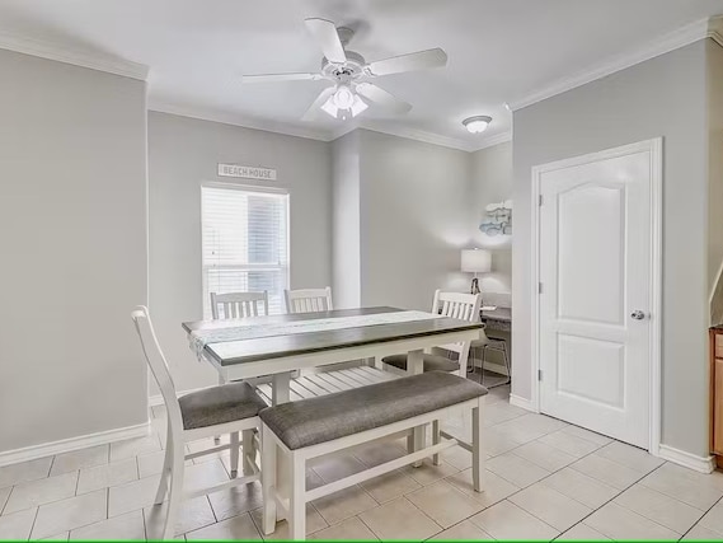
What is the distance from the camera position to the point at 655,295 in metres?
2.68

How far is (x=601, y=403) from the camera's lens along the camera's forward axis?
2.99 m

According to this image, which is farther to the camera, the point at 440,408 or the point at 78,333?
the point at 78,333

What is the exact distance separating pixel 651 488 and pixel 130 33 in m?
4.01

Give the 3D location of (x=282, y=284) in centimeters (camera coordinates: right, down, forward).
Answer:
(-83, 13, 421)

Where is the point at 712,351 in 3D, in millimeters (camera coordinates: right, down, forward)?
(2068, 474, 2482)

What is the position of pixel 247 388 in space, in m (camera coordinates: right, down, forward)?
(-0.63, 0.64, 2.19)

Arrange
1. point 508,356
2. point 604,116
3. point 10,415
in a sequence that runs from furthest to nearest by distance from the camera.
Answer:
point 508,356 → point 604,116 → point 10,415

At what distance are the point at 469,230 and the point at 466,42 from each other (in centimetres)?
259

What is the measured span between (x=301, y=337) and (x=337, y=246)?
2383 mm

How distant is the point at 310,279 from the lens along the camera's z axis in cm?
436

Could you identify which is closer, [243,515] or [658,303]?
[243,515]

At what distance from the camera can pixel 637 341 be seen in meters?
2.78

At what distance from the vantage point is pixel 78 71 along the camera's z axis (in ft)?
8.65

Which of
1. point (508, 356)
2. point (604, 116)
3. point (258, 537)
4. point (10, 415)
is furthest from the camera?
point (508, 356)

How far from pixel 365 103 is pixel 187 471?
2537 mm

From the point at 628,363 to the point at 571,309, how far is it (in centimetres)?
51

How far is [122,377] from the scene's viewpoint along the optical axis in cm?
282

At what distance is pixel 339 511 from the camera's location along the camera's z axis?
2036 mm

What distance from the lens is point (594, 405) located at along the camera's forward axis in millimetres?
3033

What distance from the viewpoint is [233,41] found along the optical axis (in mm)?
2525

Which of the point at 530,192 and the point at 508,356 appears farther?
the point at 508,356

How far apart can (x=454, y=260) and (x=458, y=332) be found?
2503mm
